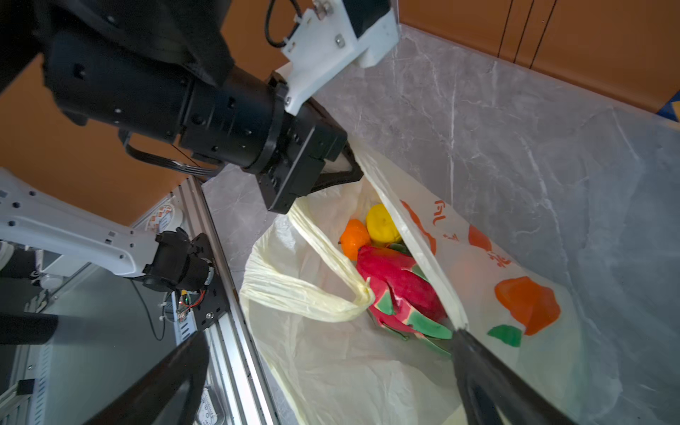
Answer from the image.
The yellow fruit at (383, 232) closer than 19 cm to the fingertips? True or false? false
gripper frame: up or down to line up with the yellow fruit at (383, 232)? down
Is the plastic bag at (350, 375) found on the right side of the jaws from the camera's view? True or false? true
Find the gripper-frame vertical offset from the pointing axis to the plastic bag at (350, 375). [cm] 17.0 down
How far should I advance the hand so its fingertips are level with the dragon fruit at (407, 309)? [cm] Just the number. 12.9
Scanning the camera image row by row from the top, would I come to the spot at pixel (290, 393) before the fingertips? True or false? false
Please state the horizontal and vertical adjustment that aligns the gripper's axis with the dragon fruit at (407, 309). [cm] 8.8 right, then 13.2 down
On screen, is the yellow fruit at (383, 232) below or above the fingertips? above
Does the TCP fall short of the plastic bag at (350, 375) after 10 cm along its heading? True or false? false
